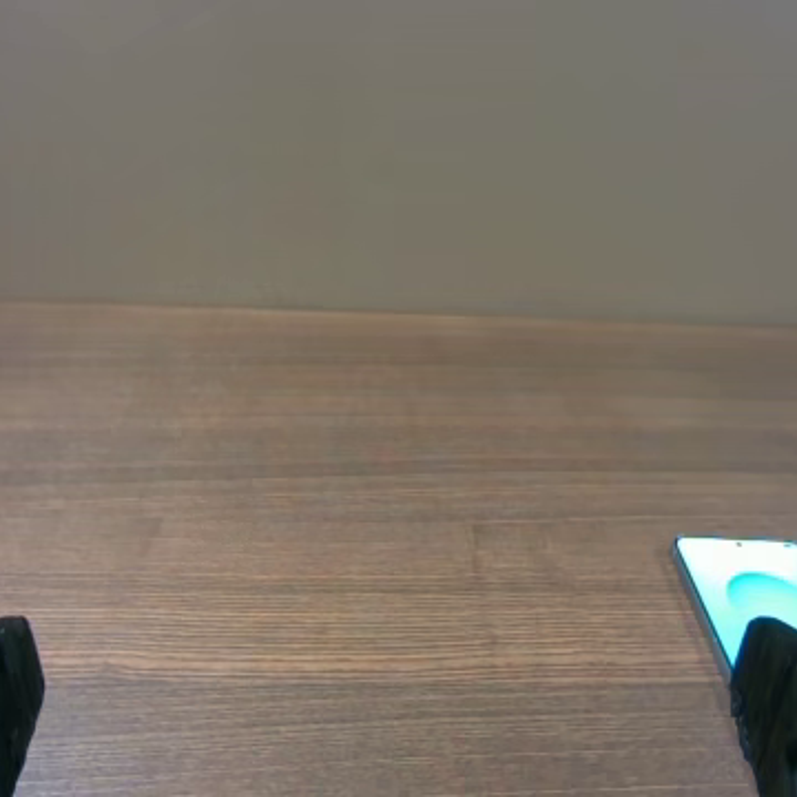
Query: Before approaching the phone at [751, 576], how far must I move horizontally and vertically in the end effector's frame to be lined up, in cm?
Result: right 18 centimetres / down 16 centimetres
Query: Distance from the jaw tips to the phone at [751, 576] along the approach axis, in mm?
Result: 211 millimetres
